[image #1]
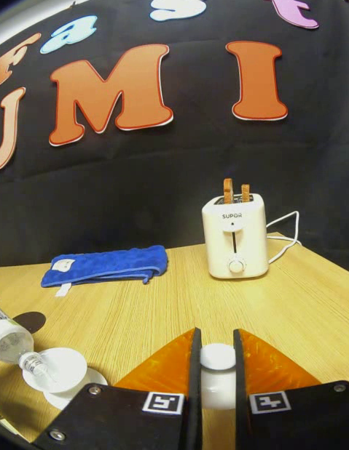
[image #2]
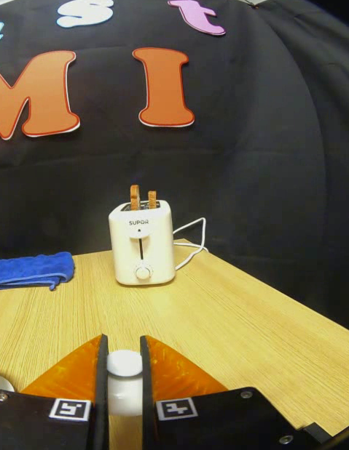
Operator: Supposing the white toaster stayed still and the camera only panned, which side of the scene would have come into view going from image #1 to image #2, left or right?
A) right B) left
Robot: A) right
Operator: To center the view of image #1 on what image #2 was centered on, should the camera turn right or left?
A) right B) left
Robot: A) right
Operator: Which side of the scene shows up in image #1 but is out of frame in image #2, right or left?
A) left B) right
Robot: A) left
